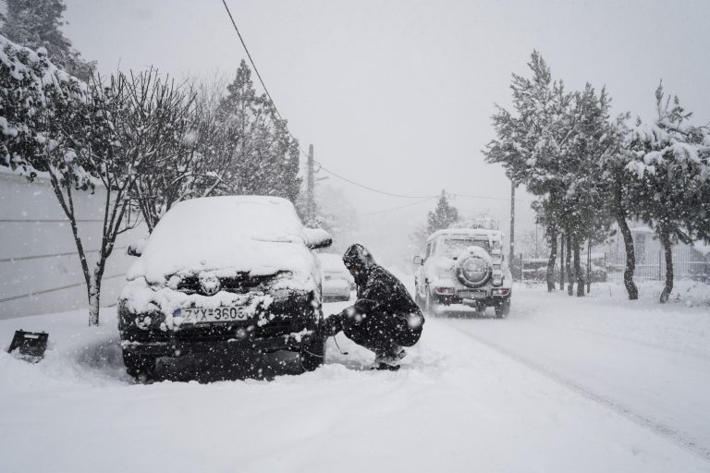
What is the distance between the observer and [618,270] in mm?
29609

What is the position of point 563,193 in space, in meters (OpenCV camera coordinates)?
(6.73, -1.39, 14.02)

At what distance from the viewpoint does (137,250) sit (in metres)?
4.55

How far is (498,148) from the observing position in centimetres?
1498

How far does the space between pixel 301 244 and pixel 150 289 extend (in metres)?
1.47

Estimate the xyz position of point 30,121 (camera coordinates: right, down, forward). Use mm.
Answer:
(-4414, -1568, 5918)

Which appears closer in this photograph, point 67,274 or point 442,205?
point 67,274

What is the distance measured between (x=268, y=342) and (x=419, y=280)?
31.0 feet

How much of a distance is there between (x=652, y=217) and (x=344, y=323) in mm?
11817

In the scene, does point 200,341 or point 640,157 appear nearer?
point 200,341

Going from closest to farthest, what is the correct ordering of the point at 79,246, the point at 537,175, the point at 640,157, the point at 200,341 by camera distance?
the point at 200,341
the point at 79,246
the point at 640,157
the point at 537,175

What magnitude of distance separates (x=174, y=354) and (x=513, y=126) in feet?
46.2

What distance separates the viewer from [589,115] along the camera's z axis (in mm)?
13523

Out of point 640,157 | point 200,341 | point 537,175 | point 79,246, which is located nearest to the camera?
point 200,341

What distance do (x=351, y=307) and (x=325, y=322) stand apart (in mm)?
321

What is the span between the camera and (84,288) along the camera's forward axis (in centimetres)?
796

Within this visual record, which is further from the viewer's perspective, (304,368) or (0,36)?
(0,36)

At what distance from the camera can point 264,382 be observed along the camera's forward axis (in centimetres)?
340

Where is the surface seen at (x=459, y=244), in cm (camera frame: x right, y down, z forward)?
(258, 19, 1070)

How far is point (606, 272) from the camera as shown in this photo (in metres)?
28.7

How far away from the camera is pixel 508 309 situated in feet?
32.7

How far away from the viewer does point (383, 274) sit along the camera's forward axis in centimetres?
436

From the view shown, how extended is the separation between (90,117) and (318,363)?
198 inches
